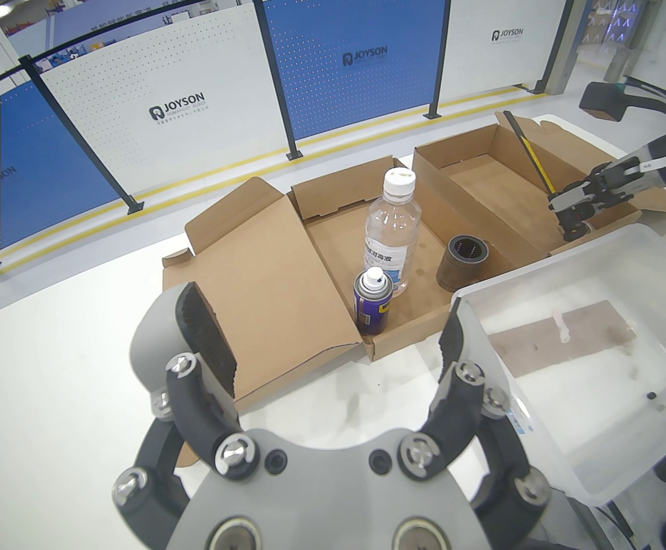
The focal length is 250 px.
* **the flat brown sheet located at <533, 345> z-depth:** 12.2 inches
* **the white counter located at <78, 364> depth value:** 14.6 inches
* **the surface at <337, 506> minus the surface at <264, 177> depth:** -80.9 inches
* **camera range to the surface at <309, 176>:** 80.0 inches
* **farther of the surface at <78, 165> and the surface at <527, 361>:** The surface at <78, 165>
